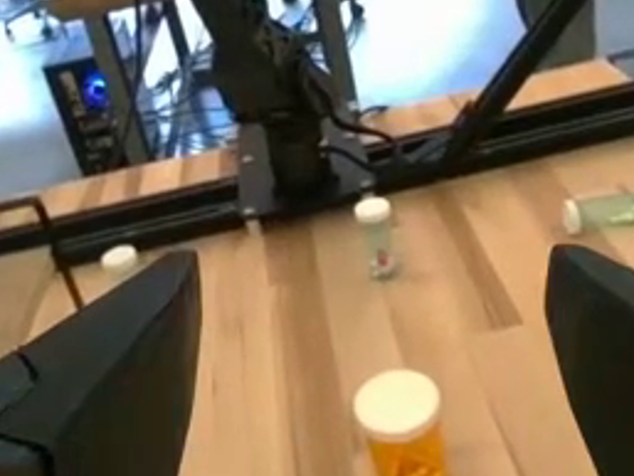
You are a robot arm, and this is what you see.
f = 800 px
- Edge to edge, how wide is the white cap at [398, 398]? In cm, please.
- 4.5 centimeters
